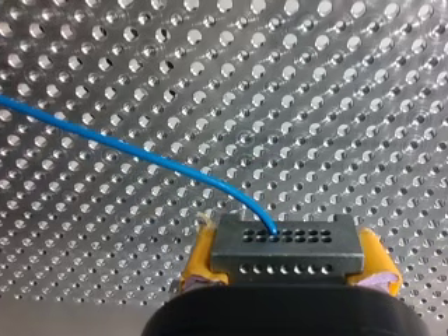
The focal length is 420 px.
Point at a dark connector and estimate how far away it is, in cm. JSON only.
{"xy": [287, 242], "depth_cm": 11.6}
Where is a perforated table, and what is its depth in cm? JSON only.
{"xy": [403, 105], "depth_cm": 28.6}
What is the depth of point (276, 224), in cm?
12.2
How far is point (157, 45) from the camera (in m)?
0.27
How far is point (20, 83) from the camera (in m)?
0.29
